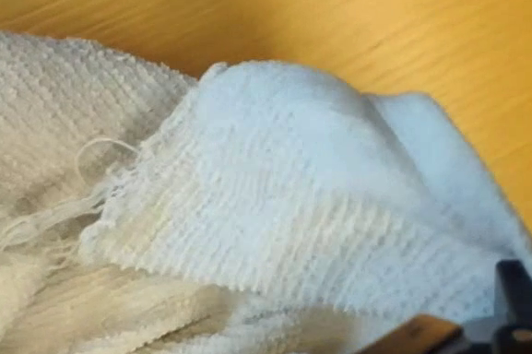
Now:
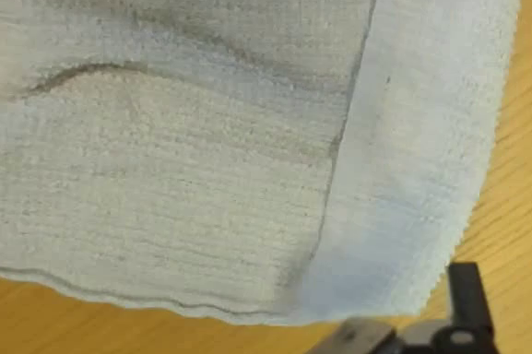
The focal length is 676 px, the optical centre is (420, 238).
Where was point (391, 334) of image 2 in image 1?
on the gripper
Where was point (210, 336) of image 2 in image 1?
out of view
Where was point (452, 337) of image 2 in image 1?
on the gripper
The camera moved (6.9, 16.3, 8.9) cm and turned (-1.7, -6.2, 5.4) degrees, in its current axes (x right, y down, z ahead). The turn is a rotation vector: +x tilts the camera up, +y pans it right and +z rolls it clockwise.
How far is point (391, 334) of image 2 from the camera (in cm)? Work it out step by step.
Same point in image 1: it moves with the camera, so can't triangulate
Depth by eye ≈ 12.5 cm
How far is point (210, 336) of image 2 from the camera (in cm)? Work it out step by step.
Same point in image 1: out of view, so can't triangulate
Depth by eye ≈ 29.7 cm
